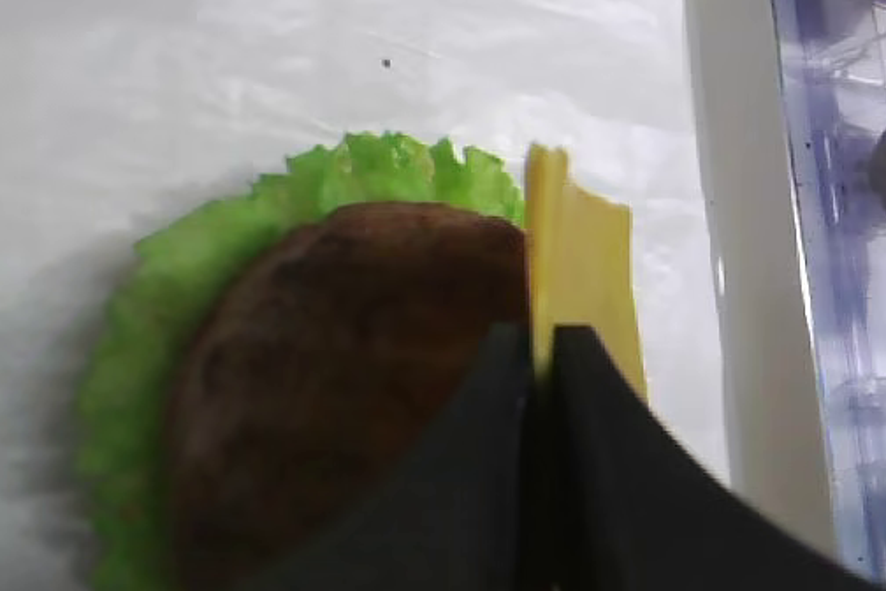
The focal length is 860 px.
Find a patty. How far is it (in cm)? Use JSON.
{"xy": [341, 342], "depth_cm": 14.9}
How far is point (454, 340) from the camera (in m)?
0.16
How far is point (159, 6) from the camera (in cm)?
18.8
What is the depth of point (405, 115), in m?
0.22
